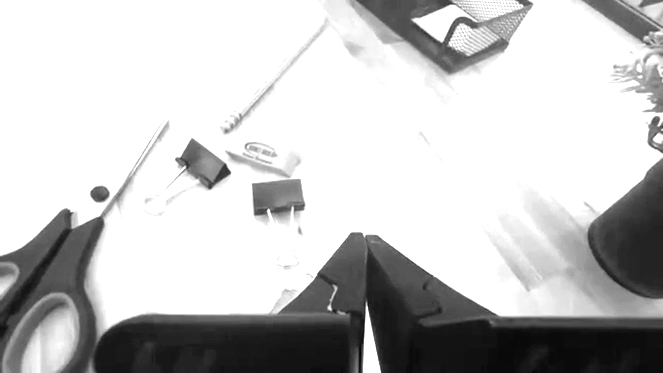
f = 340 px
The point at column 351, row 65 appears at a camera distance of 13 inches.
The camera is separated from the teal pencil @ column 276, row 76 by 12 inches.
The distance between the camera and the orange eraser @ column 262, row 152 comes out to 9 inches.
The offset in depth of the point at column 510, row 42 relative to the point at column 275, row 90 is 4 inches.
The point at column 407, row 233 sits 9 inches from the camera.
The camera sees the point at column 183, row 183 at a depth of 9 inches.
